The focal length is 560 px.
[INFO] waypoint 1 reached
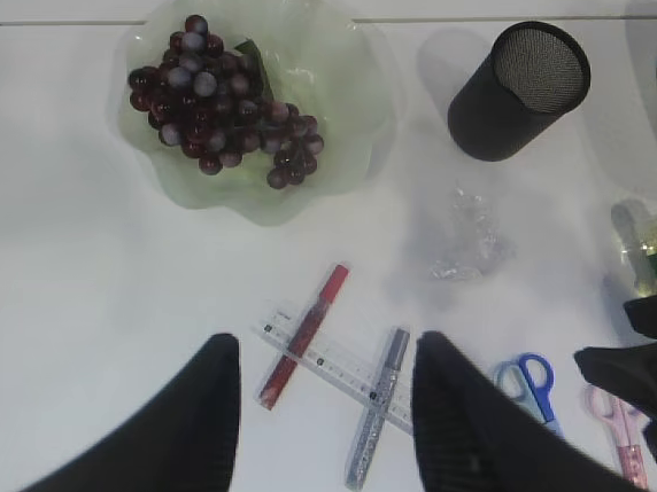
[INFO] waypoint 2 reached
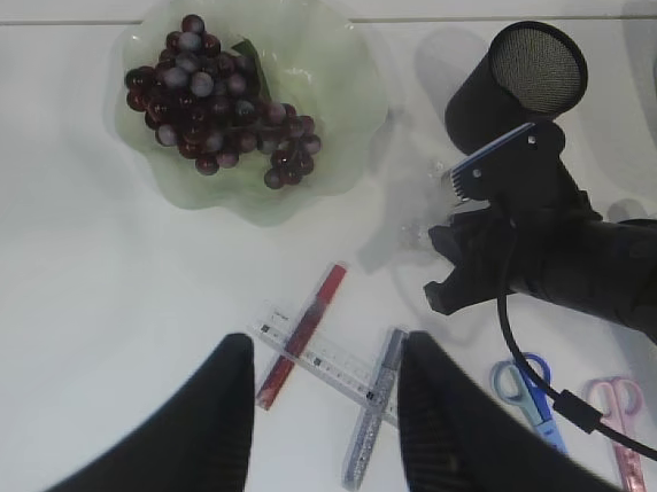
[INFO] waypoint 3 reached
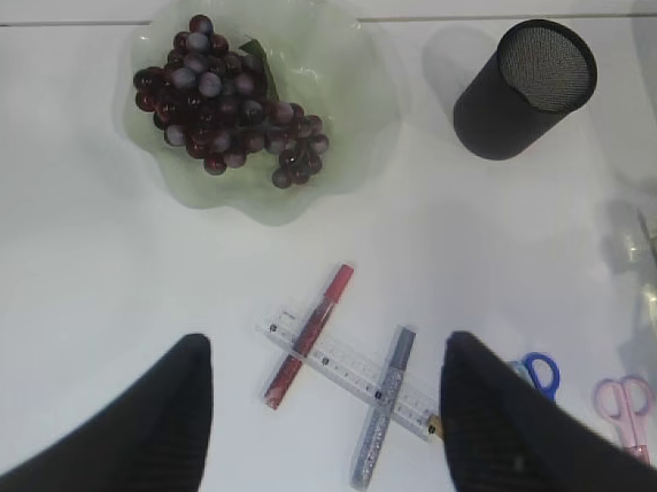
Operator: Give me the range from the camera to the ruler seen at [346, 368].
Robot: Roughly 0.472 metres from the viewpoint.
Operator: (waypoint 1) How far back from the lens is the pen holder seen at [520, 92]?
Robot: 0.488 metres.
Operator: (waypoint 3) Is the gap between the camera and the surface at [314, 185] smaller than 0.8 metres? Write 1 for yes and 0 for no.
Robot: 1
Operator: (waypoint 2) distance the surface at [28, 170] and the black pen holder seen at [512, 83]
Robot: 0.416 metres
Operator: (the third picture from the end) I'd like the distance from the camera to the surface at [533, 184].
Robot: That's 0.539 metres.
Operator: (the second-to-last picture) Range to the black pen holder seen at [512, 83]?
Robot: Looks like 0.484 metres.
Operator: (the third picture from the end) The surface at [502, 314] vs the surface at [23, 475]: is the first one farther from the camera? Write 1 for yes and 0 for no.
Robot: 1
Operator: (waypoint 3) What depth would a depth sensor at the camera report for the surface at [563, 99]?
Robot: Its depth is about 0.460 metres.
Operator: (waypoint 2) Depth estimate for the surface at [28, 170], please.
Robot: 0.469 metres.
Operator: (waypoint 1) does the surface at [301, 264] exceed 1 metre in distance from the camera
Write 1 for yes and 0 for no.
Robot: 0
